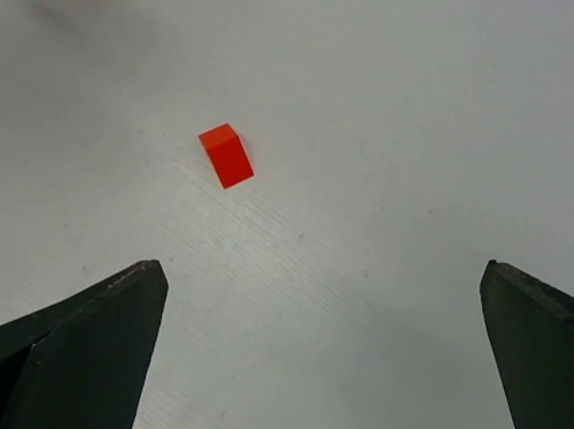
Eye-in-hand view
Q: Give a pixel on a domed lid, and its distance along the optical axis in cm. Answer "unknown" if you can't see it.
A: unknown
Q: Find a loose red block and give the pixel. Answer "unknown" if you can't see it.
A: <224, 155>
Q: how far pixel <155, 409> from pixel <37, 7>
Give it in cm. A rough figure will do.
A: The distance is about 33 cm.
